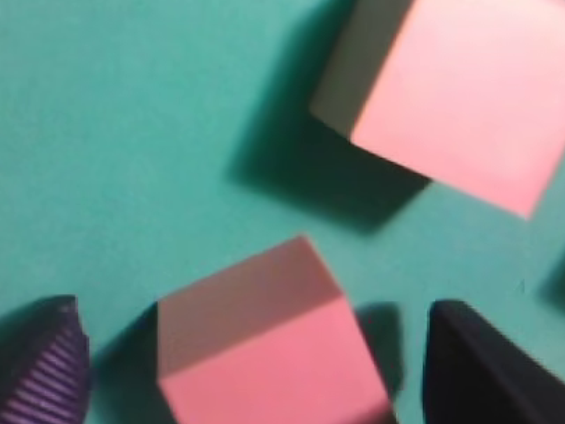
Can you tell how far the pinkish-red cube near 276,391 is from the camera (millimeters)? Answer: 106 millimeters
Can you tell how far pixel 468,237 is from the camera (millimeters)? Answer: 137 millimeters
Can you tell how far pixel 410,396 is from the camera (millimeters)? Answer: 144 millimeters
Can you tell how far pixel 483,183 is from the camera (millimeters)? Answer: 102 millimeters
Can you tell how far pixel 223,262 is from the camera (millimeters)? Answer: 129 millimeters
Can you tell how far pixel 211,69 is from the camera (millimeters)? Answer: 119 millimeters
